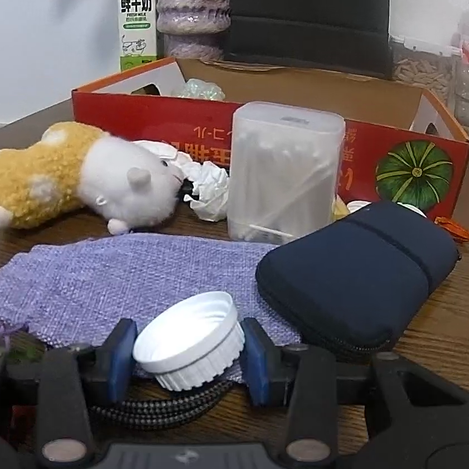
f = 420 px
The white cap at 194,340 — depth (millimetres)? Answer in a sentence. The white cap at 194,340 appears at a camera distance of 121 millimetres.
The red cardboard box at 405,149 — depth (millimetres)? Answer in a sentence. The red cardboard box at 405,149 appears at a camera distance of 260 millimetres.
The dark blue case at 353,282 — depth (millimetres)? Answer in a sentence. The dark blue case at 353,282 appears at a camera distance of 173 millimetres.
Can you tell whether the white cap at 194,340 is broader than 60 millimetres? Nope
